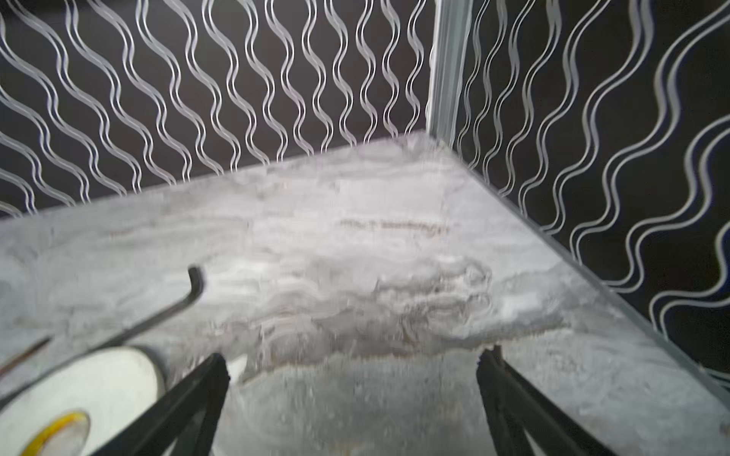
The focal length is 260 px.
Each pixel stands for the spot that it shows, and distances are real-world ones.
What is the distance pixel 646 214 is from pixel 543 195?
99mm

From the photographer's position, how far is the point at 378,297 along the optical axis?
221mm

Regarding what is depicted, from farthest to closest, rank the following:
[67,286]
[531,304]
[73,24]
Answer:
[73,24]
[67,286]
[531,304]

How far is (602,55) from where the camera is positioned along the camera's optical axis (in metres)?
0.21

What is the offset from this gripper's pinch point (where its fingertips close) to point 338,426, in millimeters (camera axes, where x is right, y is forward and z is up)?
(-7, 64, -69)

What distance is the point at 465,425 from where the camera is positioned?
0.500 feet

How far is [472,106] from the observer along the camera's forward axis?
1.320 ft

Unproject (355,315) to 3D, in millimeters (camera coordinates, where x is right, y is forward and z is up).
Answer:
(2, 211, -73)

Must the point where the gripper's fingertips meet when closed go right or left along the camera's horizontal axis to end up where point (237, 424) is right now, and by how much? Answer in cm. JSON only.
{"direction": "left", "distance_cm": 7.3}

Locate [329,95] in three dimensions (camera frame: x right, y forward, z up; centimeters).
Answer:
(-3.9, 42.2, 19.6)

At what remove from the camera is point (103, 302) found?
0.812ft

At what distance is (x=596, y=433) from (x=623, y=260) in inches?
6.16

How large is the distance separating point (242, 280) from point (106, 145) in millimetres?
352

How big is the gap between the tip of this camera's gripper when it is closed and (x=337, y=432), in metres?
0.10

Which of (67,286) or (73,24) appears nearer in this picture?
(67,286)

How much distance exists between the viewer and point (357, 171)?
0.38 m

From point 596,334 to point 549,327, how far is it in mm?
29

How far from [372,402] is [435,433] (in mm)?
40

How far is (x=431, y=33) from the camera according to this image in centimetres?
39.9

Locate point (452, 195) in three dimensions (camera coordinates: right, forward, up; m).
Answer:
(0.122, 0.312, 0.029)

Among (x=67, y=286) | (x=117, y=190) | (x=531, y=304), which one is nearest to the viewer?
(x=531, y=304)

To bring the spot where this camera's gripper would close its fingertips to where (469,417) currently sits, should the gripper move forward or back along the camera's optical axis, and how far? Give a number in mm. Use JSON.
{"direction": "forward", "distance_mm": 61}

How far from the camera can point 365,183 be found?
1.148 feet

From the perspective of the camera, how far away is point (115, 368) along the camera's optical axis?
18.9cm

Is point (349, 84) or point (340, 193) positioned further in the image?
point (349, 84)

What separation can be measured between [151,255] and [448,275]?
320 mm
